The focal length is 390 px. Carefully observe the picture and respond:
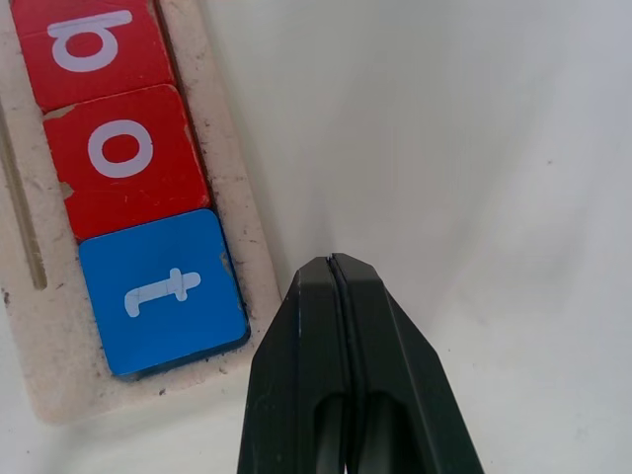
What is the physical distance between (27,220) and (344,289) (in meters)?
0.08

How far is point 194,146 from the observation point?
0.10 meters

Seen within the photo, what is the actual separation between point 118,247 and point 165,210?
0.01 m

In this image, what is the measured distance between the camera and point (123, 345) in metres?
0.09

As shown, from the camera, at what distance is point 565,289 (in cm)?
11.7

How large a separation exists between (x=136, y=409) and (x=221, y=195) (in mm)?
58

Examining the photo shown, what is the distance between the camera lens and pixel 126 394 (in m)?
0.10

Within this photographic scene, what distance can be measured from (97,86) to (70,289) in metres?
0.05

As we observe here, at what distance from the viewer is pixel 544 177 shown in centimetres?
12.1

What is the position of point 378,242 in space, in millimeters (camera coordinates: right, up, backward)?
(20, -2, -113)

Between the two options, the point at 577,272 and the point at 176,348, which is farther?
the point at 577,272

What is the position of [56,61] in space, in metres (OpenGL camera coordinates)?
(-0.065, 0.045, -0.099)

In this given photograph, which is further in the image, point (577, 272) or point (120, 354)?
point (577, 272)

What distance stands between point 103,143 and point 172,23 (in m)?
0.04

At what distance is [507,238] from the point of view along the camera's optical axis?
0.12 m

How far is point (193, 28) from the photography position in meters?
0.11

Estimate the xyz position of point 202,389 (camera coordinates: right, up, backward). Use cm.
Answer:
(-2.7, -3.9, -9.8)

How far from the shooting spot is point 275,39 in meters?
0.11

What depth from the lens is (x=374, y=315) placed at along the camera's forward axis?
2.67 inches

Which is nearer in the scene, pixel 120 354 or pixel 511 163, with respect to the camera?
pixel 120 354

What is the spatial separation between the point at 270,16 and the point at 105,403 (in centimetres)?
11.5
